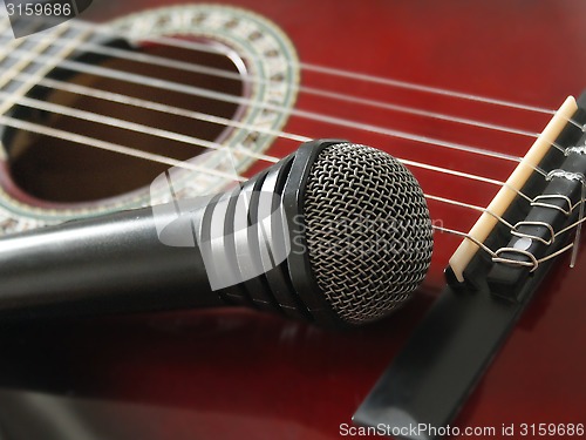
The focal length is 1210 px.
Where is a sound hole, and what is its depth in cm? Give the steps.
Position in the image: (113, 168)
Edge pixels: (12, 175), (237, 72)
Span in the image = √((237 - 12)² + (175 - 72)²) = 247 px
Actual span ≈ 8.8 cm
Distance from the camera = focal length · actual span / span in the image = 1210 · 8.8 / 247 = 43.1 cm
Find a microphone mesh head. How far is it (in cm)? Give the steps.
Position in the image: (365, 230)
Edge pixels: (353, 146), (376, 317)
Span in the image = √((376 - 353)² + (317 - 146)²) = 173 px
Actual span ≈ 4.5 cm
Distance from the camera = focal length · actual span / span in the image = 1210 · 4.5 / 173 = 31.5 cm
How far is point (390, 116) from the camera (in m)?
0.402
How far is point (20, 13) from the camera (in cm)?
47.3
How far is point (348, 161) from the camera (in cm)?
31.6
